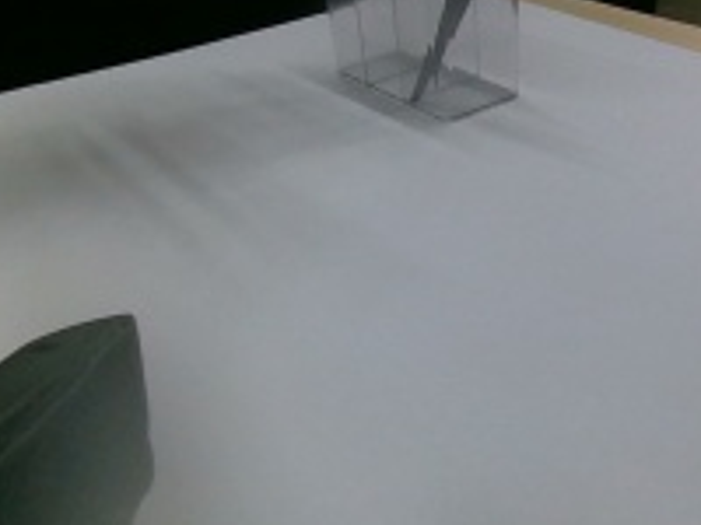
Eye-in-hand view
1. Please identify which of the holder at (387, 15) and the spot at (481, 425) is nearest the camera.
the spot at (481, 425)
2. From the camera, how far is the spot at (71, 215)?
40.7 centimeters
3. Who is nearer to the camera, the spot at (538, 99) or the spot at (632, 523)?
the spot at (632, 523)
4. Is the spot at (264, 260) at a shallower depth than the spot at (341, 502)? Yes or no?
no
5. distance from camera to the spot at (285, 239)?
35.5 centimeters
